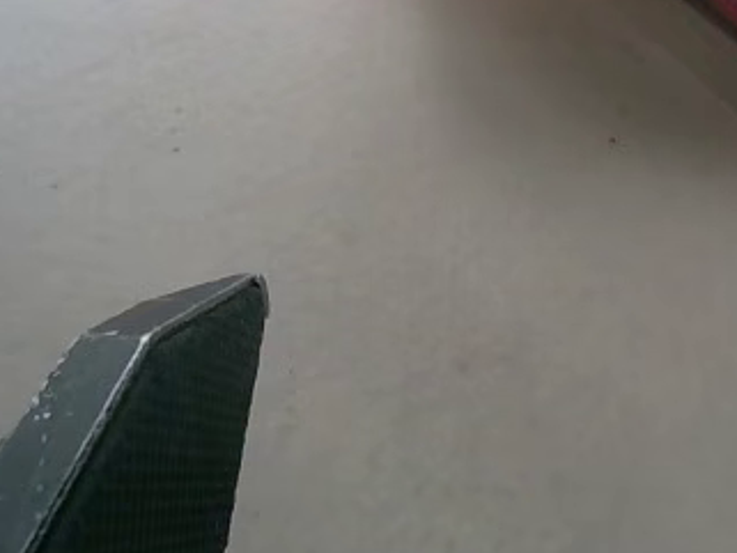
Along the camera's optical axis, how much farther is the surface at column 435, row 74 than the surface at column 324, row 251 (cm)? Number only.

3.0

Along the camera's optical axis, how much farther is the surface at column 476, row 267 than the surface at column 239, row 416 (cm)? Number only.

8.5

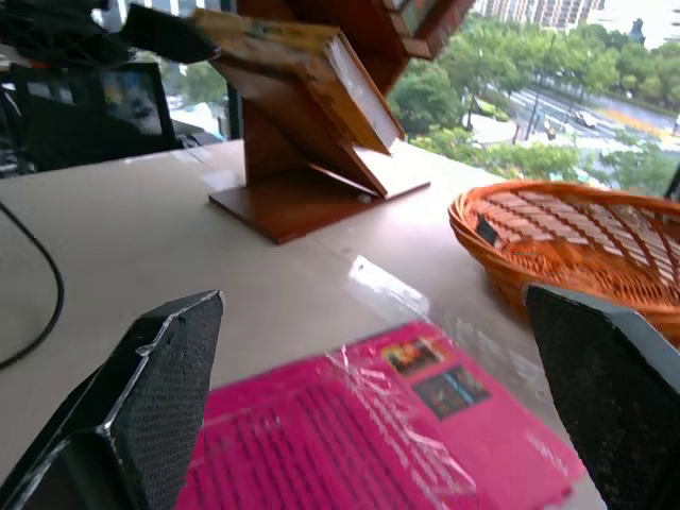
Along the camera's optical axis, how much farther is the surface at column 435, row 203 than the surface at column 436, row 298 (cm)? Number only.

19.0

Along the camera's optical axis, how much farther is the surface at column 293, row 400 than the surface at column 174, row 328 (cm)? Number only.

17.8

